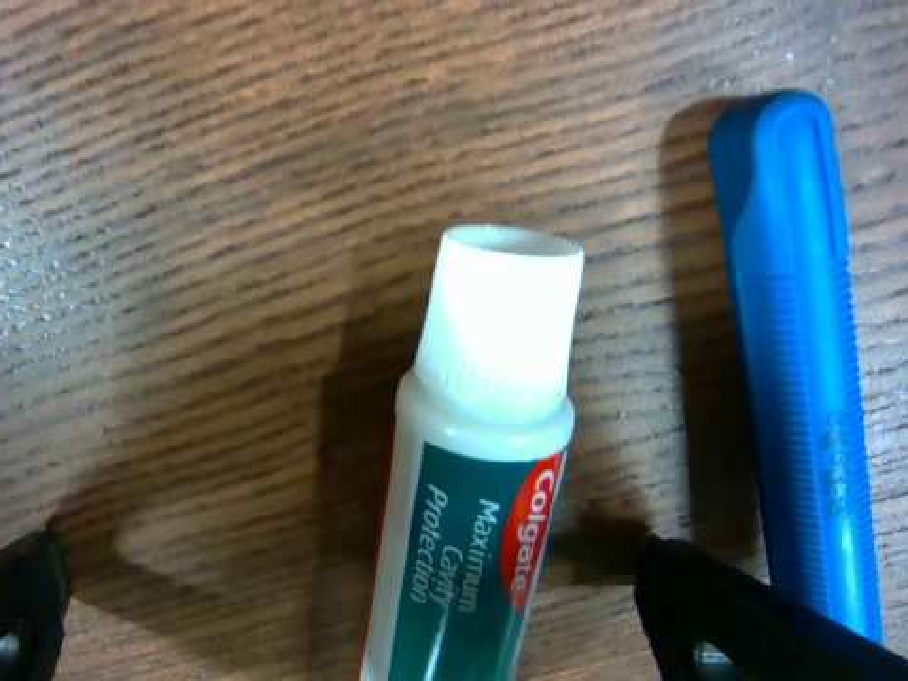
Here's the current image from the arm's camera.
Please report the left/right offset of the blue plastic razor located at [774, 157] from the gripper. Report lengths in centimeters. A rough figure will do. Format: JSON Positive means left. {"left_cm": -5}
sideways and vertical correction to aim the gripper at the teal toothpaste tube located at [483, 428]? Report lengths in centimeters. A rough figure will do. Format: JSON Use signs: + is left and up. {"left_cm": -1, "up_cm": 3}
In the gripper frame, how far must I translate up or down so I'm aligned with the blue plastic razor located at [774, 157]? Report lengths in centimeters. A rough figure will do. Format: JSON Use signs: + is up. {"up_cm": 6}
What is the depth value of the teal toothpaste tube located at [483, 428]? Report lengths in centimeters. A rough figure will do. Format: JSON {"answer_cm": 7}
